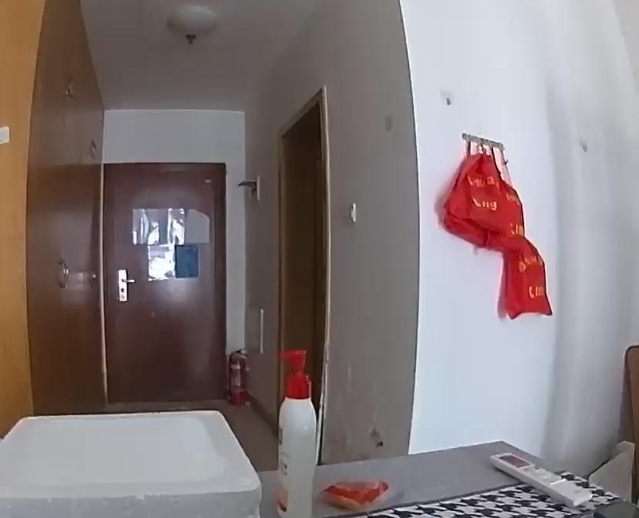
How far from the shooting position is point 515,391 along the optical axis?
1757 mm

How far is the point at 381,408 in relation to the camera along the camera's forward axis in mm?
1792

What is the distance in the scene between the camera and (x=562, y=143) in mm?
1928

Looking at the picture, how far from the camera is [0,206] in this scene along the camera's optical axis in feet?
4.07

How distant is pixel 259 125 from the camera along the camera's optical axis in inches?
145.17

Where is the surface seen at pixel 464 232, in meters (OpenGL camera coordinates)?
(0.508, 0.112, -1.631)

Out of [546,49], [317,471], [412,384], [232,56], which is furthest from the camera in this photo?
[232,56]

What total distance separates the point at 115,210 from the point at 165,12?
188.4 cm

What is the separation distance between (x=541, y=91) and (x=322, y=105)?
3.579 feet

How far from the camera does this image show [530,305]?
1.69 metres

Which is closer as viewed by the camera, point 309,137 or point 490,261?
point 490,261

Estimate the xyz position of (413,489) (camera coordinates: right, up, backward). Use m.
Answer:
(0.139, -0.303, -0.589)

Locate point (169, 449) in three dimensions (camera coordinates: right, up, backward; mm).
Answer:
(-102, -129, -297)

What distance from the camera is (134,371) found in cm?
366.4

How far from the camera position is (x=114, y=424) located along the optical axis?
347 millimetres

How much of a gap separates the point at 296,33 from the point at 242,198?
1680 millimetres

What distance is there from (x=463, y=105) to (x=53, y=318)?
1.80m

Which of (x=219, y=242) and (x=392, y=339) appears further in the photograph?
(x=219, y=242)

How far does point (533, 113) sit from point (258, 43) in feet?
5.88

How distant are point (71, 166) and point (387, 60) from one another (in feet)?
5.15

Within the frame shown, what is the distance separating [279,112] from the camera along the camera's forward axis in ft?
10.37

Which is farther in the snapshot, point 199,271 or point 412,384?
point 199,271

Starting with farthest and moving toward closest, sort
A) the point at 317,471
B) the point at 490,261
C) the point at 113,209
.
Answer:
1. the point at 113,209
2. the point at 490,261
3. the point at 317,471
